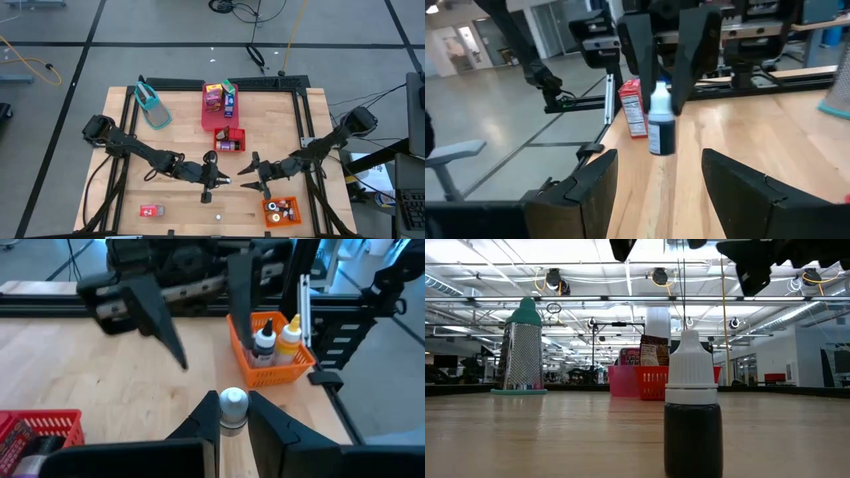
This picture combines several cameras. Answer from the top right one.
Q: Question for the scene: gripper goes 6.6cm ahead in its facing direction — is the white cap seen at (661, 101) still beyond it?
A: no
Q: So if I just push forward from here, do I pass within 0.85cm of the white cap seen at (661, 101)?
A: no
